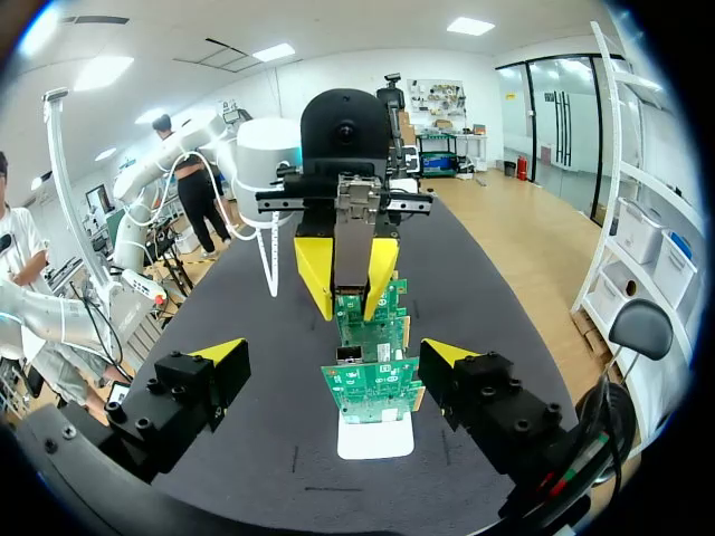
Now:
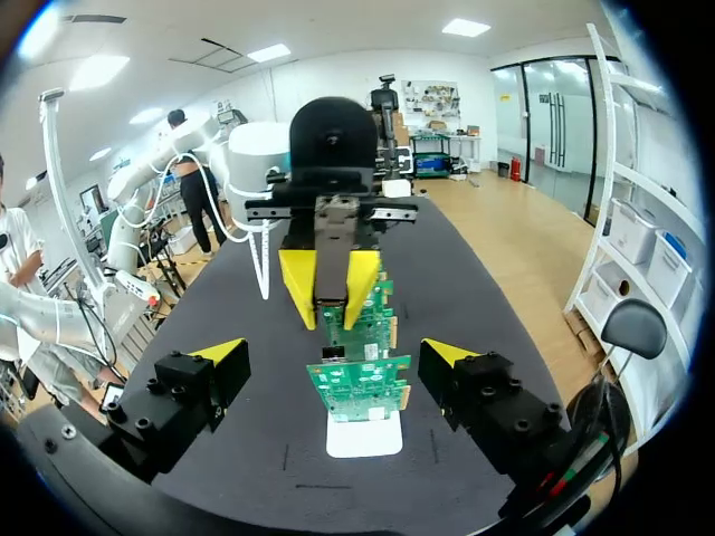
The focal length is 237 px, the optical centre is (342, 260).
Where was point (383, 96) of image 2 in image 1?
[389, 95]
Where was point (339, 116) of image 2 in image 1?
[351, 107]
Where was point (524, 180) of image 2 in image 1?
[530, 179]
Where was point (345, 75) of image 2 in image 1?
[351, 74]
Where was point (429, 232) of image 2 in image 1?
[438, 231]
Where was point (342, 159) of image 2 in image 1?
[355, 150]
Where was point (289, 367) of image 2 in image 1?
[299, 368]
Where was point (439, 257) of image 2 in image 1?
[449, 256]
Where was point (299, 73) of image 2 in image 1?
[305, 72]
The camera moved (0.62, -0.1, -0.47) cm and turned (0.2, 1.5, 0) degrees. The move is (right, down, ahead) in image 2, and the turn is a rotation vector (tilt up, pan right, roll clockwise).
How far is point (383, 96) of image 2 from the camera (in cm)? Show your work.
Match in image 1: (389, 95)
Lens distortion: too large to triangulate
Depth ≈ 193.6 cm
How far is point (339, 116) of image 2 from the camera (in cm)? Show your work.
Match in image 1: (351, 107)
Lens distortion: too large to triangulate
Depth ≈ 14.5 cm
